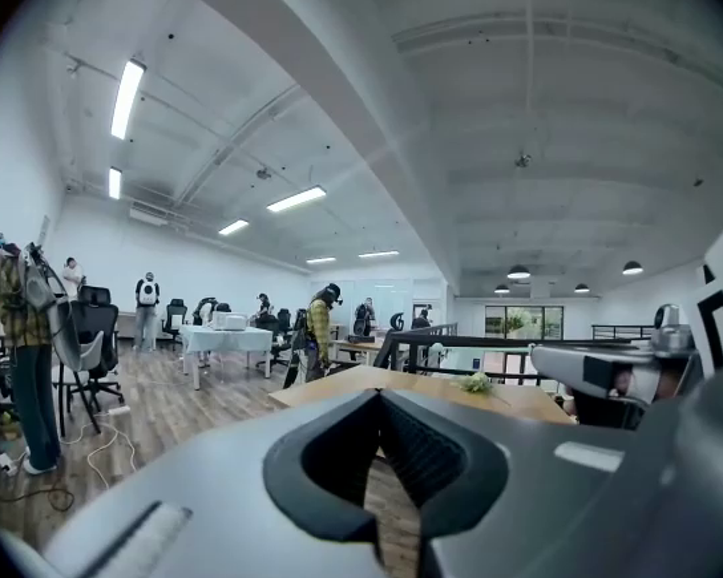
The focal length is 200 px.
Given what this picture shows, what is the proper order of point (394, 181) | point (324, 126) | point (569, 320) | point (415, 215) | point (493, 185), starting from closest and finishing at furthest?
point (394, 181)
point (415, 215)
point (324, 126)
point (493, 185)
point (569, 320)

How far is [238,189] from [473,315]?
7.552 meters

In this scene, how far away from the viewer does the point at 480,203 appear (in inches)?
151.33

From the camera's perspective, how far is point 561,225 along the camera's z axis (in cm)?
368.8

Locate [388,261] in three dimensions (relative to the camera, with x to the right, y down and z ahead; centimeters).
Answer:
(89.3, -93.3, 655.0)

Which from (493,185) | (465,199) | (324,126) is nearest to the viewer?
(324,126)

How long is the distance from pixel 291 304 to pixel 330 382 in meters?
6.328

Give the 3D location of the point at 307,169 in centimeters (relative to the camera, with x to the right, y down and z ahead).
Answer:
(-105.2, -226.5, 348.0)

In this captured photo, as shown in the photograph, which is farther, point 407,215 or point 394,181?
point 407,215

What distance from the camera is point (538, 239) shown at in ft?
15.321

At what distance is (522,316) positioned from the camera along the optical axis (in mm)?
5359

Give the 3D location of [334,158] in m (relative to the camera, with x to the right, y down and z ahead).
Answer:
(-0.514, -2.284, 3.190)

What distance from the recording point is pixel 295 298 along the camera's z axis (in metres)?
7.055

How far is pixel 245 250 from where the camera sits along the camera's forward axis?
5.702m

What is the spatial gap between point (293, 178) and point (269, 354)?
3.388m

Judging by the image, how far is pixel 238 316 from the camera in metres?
2.775

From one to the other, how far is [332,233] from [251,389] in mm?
5108

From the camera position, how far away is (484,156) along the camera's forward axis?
8.404 feet

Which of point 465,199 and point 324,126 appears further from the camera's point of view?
point 465,199

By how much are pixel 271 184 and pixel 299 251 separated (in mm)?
3392

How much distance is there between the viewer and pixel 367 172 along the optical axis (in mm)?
3494

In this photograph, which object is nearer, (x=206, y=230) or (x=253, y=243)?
(x=206, y=230)

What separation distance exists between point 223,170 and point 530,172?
18.959 feet
